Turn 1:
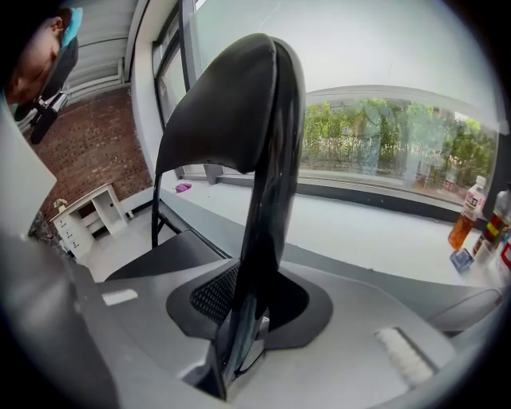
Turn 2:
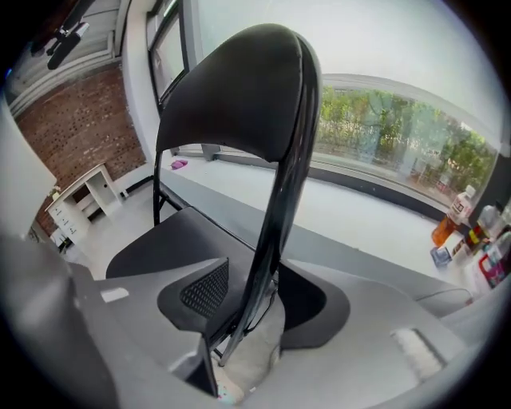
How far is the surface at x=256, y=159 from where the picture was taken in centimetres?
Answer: 65.0 cm
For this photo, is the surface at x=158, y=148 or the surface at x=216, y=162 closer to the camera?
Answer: the surface at x=158, y=148
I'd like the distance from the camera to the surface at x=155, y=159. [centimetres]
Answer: 31.4 cm
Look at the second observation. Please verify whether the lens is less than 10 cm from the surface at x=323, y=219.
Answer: no
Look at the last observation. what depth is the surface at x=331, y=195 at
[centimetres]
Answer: 39.1 cm
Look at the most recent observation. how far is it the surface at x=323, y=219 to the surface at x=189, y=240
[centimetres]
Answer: 37.4 cm
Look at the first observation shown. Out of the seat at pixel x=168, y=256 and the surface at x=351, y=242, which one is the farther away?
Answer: the seat at pixel x=168, y=256
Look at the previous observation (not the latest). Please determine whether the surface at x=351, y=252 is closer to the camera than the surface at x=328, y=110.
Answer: yes
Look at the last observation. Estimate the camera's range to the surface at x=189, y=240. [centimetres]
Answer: 29.7 cm
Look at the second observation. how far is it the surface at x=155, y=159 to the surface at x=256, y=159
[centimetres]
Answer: 48.1 cm
